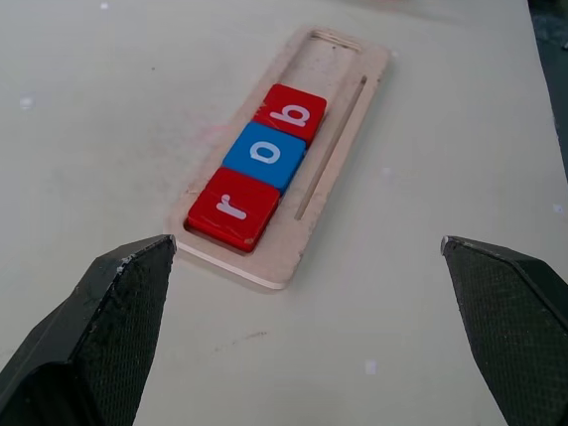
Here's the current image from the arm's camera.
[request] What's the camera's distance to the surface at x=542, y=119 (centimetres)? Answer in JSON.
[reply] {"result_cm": 23.4}
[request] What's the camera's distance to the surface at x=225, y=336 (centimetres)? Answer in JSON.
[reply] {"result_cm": 14.7}
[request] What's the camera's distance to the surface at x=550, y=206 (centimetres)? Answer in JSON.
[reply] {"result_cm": 20.0}
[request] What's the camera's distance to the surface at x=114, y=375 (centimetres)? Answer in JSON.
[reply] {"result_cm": 6.6}
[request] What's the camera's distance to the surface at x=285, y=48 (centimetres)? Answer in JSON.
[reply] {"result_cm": 23.6}
